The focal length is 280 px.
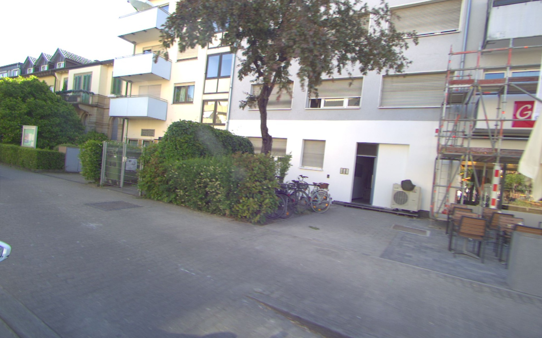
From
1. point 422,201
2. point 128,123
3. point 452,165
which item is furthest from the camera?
point 128,123

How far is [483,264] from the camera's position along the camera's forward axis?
531cm

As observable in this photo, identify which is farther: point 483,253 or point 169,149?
point 169,149

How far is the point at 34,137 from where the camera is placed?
14.3 metres

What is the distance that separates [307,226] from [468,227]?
3.39 m

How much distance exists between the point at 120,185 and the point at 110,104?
12.9m

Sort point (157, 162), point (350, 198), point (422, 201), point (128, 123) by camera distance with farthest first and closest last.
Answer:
1. point (128, 123)
2. point (350, 198)
3. point (422, 201)
4. point (157, 162)

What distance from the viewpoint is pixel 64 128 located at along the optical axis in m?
18.0

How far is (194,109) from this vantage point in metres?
17.7

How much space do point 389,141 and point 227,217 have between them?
8114 mm

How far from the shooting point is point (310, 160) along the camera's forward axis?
13.8 m

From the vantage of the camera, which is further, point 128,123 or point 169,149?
point 128,123

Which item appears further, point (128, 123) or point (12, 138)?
point (128, 123)

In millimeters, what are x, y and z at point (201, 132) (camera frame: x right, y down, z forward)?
(-2313, -1397, 9156)

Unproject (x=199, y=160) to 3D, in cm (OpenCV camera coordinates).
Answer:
(-224, -48, 862)

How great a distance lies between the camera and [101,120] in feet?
73.8

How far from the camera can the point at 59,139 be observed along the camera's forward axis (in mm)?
17131

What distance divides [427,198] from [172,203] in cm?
953

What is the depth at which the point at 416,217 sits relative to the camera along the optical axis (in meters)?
11.1

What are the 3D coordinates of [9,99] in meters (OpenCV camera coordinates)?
(-15.30, -4.31, 16.24)

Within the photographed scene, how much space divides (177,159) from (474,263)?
768cm

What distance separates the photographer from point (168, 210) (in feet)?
23.3

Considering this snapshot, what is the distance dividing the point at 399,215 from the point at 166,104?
15686 millimetres
